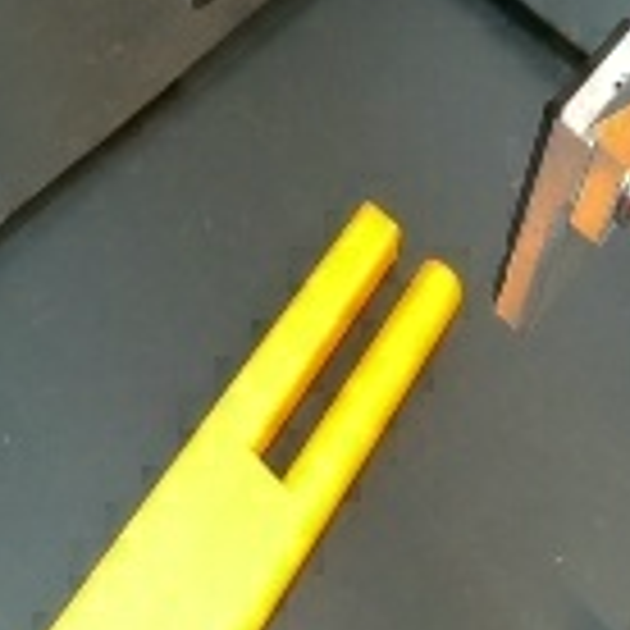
Input: What's the depth to the point at column 84, row 435? Give it in inches. Digits only.
Output: 9
Input: What's the depth to the point at column 93, row 326? Give it in inches. Digits only.
Output: 9
Input: What's the depth to the point at column 38, row 577? Give it in inches. Digits only.
Output: 8
Input: What's the depth to the point at column 89, row 335? Give it in inches. Digits only.
Output: 9
